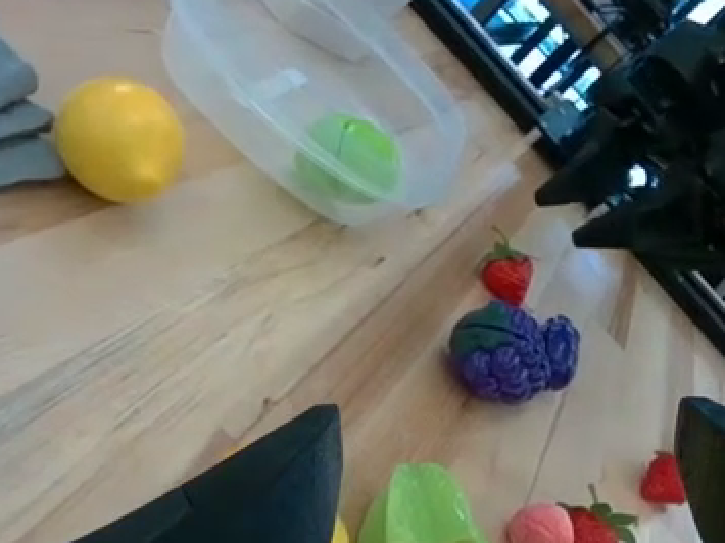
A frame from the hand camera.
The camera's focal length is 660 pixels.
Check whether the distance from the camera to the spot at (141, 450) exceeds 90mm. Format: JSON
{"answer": true}
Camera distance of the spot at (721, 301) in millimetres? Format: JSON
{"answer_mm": 759}
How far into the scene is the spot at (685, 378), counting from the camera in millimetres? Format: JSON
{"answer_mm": 593}
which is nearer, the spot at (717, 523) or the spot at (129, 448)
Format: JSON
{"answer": "spot at (717, 523)"}
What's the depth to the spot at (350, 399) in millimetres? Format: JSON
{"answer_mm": 284}
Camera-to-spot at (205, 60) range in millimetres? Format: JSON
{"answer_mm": 311}
